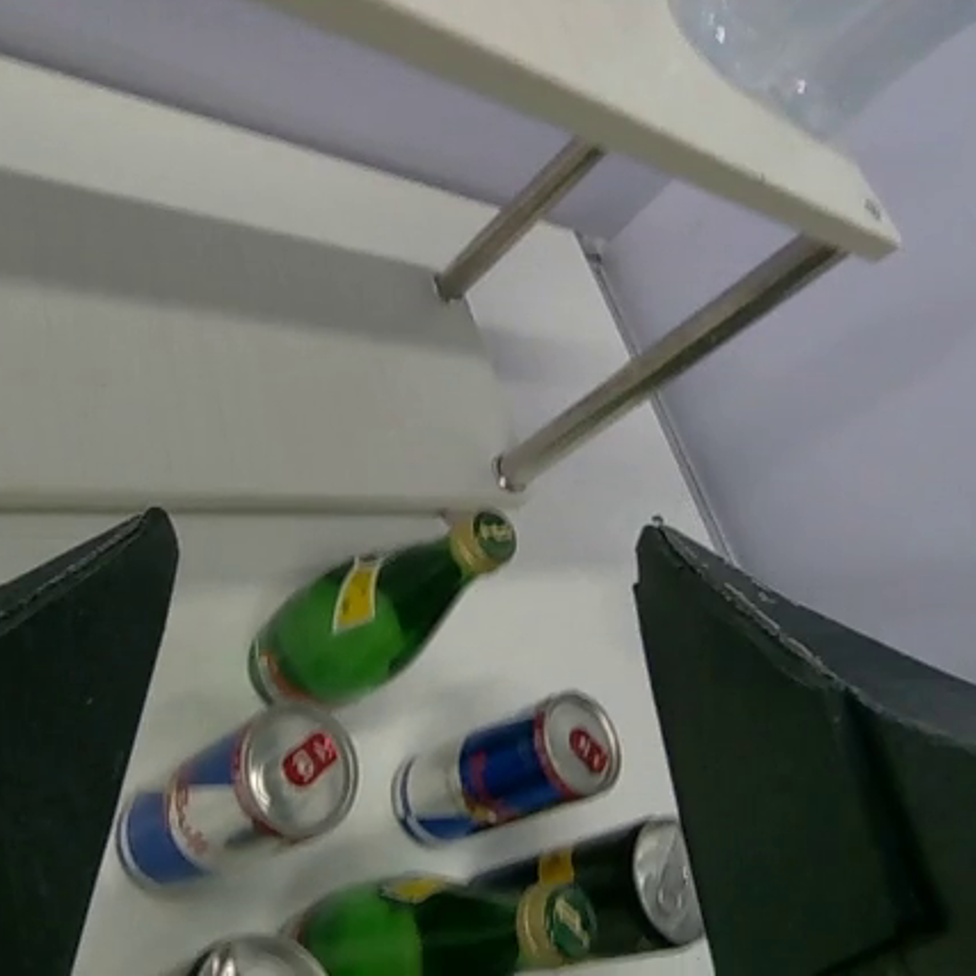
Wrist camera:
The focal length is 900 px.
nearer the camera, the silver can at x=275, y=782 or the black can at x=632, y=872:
the silver can
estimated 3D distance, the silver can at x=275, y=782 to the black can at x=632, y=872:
0.177 m
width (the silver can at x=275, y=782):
0.047 m
